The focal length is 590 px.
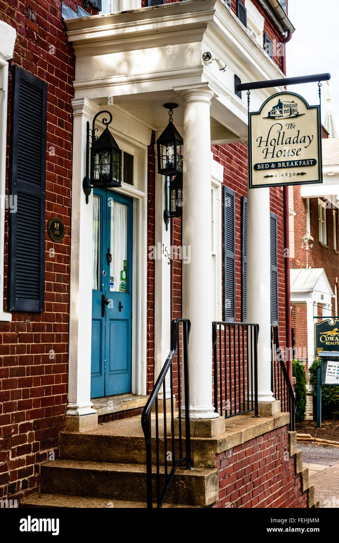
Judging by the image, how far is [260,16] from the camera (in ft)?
35.1

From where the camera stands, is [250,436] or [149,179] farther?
[149,179]

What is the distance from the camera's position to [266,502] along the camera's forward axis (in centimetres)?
598

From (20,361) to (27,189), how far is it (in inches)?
56.0

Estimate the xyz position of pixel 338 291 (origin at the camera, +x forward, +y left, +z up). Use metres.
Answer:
(21.62, -6.16, -0.74)

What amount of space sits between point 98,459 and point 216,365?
130cm

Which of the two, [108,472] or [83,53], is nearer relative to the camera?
[108,472]

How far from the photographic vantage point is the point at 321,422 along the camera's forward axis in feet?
46.3

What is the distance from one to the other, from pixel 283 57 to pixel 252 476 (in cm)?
878

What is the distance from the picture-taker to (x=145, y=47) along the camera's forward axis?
5457 mm

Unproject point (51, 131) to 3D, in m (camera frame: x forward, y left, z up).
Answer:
(5.31, 1.06, 1.26)

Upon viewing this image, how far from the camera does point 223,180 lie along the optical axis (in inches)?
348

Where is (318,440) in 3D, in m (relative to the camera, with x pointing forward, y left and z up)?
(11.84, -2.99, -3.38)

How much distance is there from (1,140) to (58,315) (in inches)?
62.5

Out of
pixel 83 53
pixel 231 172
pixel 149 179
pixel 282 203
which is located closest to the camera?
pixel 83 53

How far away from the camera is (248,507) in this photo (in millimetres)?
5480

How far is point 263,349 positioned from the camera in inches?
265

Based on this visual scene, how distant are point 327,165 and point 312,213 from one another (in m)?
2.18

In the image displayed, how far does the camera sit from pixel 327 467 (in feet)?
31.2

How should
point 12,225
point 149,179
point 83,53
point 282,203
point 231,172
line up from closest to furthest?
point 12,225 < point 83,53 < point 149,179 < point 231,172 < point 282,203

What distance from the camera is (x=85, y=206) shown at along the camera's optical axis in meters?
5.59

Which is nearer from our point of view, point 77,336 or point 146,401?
point 77,336

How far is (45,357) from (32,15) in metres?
2.95
